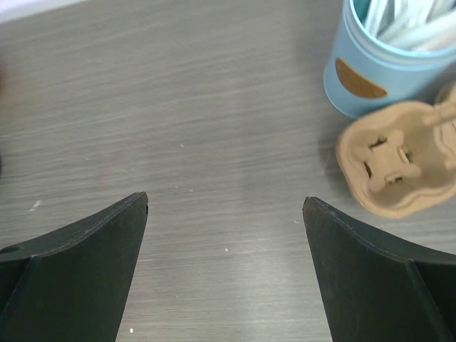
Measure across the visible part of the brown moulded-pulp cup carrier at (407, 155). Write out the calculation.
Actual size: about 10.3 cm
Edges: (390, 106), (427, 207)
Apparent size = sqrt((427 - 390)^2 + (207 - 106)^2) = 108 px
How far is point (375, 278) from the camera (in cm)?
7.8
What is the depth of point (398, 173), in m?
0.305
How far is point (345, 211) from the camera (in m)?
0.335
